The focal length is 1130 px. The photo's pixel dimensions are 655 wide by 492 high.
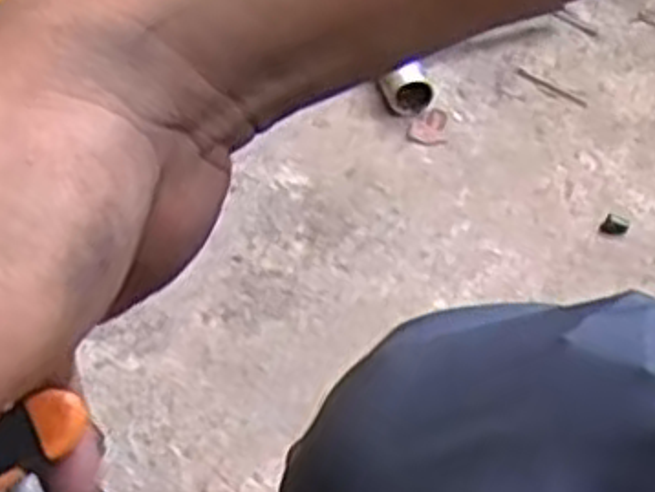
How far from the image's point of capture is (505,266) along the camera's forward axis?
2.983 ft

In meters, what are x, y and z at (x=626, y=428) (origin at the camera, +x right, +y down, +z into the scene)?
(0.095, 0.058, 0.355)

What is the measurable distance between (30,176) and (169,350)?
28.09 inches

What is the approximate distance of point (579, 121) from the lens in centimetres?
102.8

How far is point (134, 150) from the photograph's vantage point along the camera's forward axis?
193mm

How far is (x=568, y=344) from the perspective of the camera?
1.233 ft

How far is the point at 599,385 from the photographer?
0.361m

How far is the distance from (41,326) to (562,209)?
81.5cm

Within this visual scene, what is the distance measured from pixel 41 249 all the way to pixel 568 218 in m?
0.809

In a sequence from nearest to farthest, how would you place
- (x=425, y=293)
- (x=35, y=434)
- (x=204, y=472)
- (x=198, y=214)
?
(x=198, y=214), (x=35, y=434), (x=204, y=472), (x=425, y=293)

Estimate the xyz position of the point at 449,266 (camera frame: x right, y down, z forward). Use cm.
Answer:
(9.9, 1.6, 91.5)

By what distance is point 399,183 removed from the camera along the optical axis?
0.984 meters

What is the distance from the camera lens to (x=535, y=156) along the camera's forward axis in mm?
1005

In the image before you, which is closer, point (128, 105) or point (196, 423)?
point (128, 105)

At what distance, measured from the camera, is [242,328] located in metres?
0.890

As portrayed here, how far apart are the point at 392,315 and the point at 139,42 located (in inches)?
27.88

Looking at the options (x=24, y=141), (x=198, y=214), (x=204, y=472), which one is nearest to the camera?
(x=24, y=141)

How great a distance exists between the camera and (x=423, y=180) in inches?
38.74

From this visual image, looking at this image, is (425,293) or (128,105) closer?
(128,105)

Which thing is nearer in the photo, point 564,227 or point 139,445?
point 139,445

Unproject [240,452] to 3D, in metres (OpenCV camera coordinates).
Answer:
(-0.061, 0.147, 0.813)

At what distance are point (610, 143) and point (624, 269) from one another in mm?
151

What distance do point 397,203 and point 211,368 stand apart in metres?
0.226
